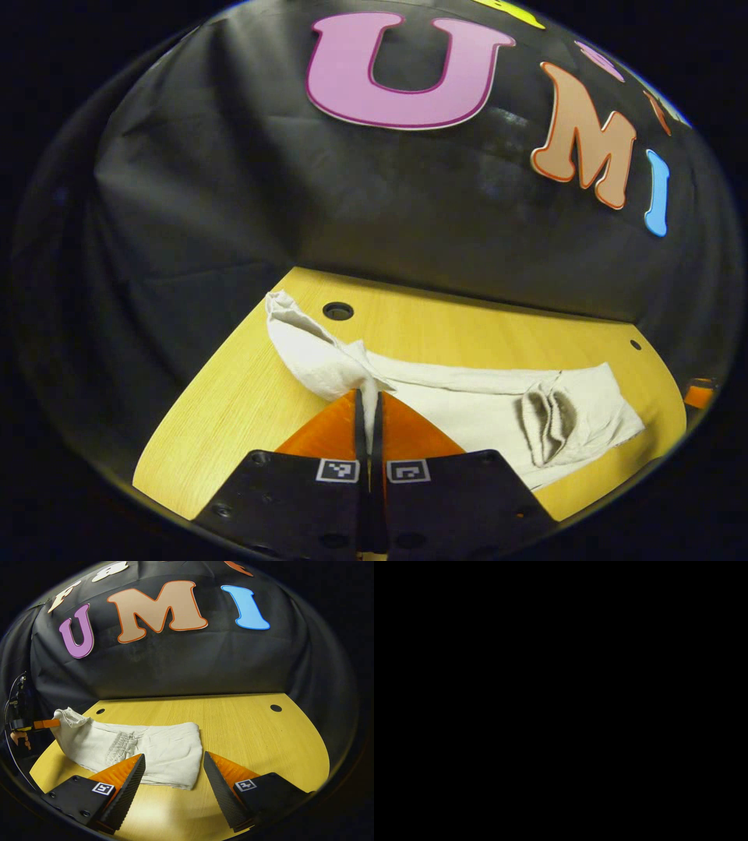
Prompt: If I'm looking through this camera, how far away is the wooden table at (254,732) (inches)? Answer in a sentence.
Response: The distance between the camera and the wooden table at (254,732) comes out to 13.6 inches.

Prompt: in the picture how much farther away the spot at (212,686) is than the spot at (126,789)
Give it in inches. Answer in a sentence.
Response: In this image, the spot at (212,686) is behind the spot at (126,789) by roughly 19.3 inches.

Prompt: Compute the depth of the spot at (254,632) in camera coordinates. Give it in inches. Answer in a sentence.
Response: From the look of it, the spot at (254,632) is 15.3 inches from the camera.

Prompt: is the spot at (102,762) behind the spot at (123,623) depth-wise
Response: nope

